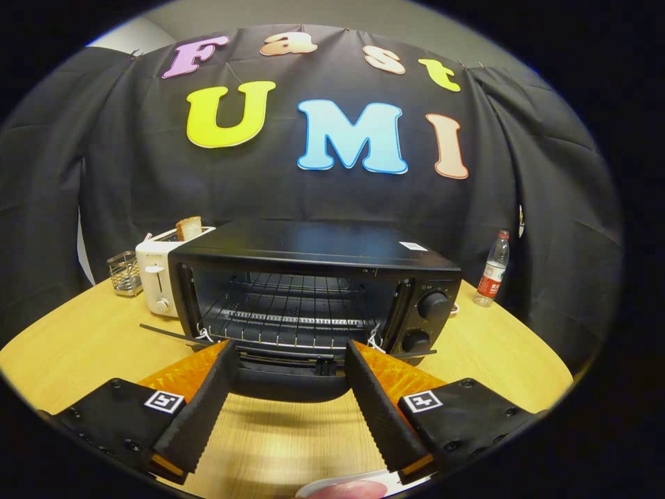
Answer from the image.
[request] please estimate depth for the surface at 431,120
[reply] 0.629 meters.
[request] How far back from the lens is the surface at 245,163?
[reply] 0.584 meters.
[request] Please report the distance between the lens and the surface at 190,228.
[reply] 0.405 meters.
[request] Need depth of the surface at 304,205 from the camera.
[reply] 0.653 meters.
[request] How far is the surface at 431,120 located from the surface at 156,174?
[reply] 0.989 meters.
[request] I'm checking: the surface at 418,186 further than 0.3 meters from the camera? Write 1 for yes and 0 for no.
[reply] 1
